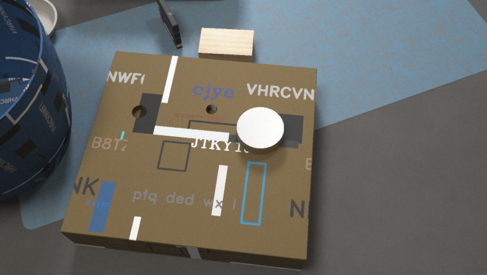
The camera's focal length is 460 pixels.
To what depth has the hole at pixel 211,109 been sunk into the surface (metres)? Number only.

0.01

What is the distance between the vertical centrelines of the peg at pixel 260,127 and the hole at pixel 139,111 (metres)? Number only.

0.11

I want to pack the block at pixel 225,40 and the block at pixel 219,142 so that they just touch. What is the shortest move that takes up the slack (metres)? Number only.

0.02

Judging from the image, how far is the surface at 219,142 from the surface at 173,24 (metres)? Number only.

0.15

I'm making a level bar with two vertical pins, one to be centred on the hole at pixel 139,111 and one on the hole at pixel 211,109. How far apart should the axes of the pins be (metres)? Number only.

0.07

